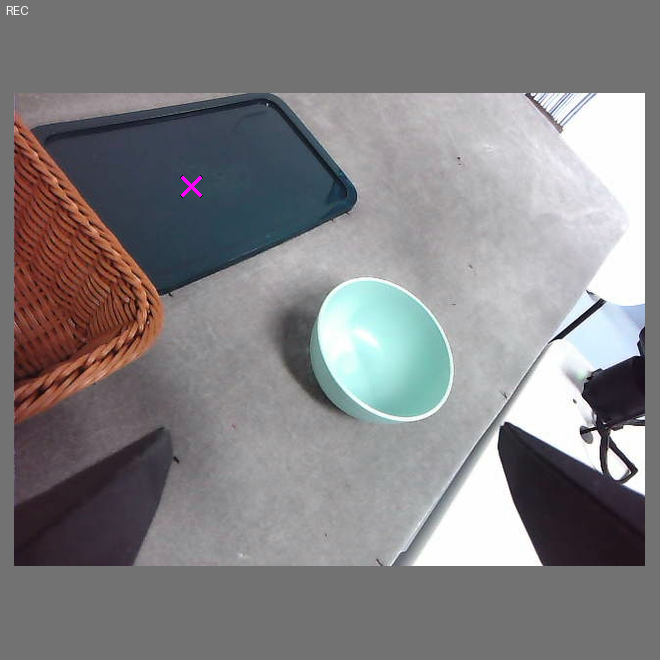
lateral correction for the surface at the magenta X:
Left.
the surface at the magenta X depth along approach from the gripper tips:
12.0 inches.
